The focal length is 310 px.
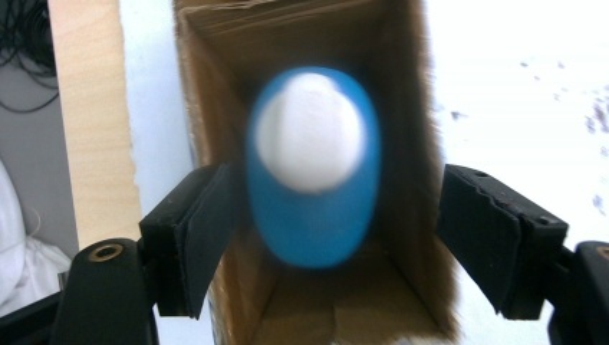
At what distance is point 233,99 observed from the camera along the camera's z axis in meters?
0.18

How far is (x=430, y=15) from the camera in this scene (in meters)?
0.28

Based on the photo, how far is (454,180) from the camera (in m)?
0.09

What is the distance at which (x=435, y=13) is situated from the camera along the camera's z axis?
0.28 m

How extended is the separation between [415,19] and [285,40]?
68 millimetres

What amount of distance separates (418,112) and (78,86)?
34.8cm

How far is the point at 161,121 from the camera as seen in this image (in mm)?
303

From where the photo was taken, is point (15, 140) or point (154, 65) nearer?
point (154, 65)

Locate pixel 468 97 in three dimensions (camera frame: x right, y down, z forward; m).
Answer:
(0.148, -0.069, 0.280)

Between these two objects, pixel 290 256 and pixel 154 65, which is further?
pixel 154 65

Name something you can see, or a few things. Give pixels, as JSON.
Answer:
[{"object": "white cap", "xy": [312, 173]}, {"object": "box", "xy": [420, 216]}]

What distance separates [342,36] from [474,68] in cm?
17.6

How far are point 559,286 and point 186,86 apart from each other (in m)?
0.14

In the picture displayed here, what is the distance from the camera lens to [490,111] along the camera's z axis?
0.915 ft

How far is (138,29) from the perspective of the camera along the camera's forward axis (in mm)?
308

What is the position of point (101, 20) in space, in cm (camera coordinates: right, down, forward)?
(-21.0, -15.7, 31.8)

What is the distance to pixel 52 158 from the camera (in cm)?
99.2

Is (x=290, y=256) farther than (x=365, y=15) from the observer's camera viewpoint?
No
